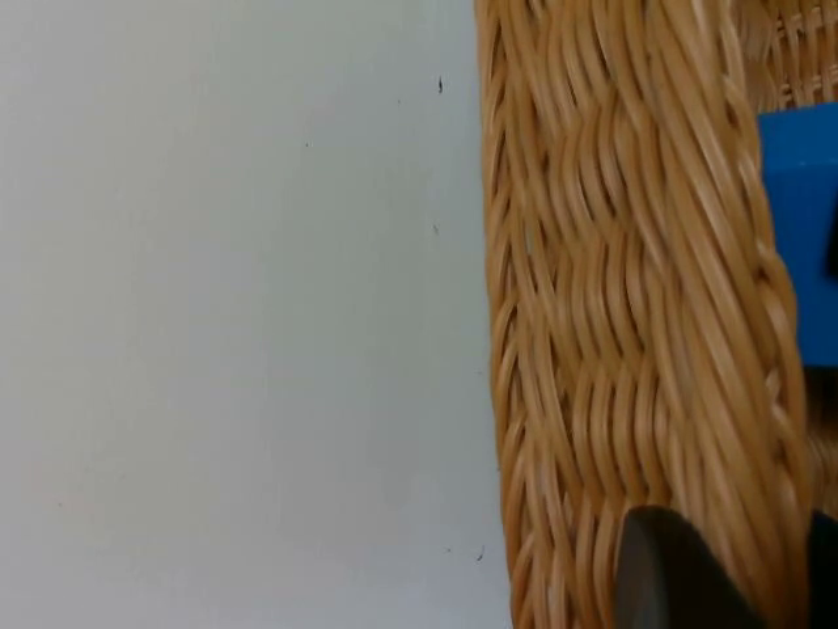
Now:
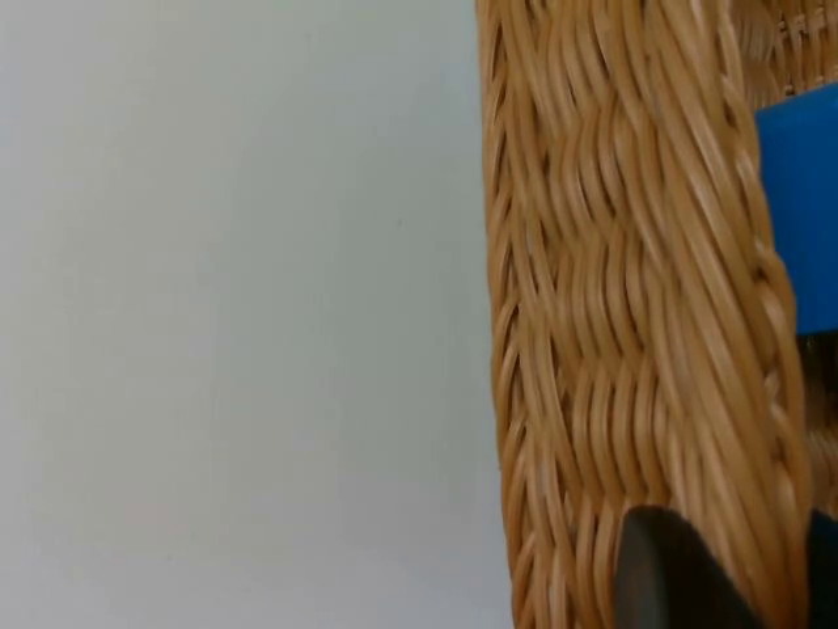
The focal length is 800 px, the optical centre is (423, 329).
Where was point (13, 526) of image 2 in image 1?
out of view
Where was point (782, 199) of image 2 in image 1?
hidden
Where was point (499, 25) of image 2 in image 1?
moved
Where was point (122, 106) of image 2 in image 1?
out of view
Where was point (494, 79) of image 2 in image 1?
moved
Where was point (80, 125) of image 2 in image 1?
out of view
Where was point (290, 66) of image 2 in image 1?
out of view
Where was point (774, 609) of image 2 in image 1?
on the gripper
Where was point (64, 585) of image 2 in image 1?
out of view
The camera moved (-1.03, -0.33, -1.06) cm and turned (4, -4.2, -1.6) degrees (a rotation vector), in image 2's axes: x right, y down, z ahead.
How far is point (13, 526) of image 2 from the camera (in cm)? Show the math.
Match in image 1: out of view, so can't triangulate
Estimated depth ≈ 22.0 cm
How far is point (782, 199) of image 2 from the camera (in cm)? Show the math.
Match in image 1: hidden, so can't triangulate
Estimated depth ≈ 19.0 cm
